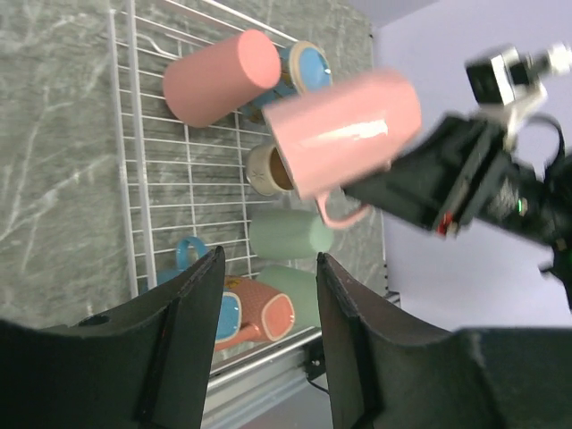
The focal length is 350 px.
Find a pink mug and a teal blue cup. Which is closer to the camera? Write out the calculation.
Pink mug: pixel (338, 133), depth ≈ 24.2 cm
Teal blue cup: pixel (307, 73), depth ≈ 43.8 cm
Depths: 24.2 < 43.8
Answer: pink mug
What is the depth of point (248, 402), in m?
0.555
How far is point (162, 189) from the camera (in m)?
0.463
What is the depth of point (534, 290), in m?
0.726
